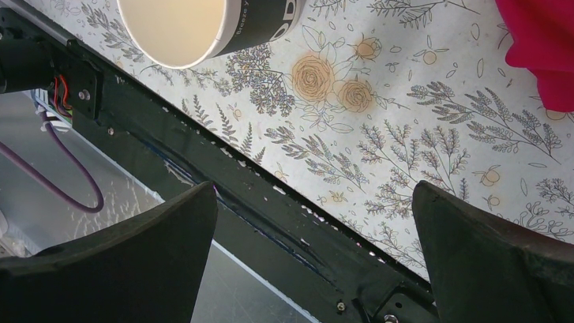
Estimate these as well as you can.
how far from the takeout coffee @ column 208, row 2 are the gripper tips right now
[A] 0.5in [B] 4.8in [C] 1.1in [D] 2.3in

[B]

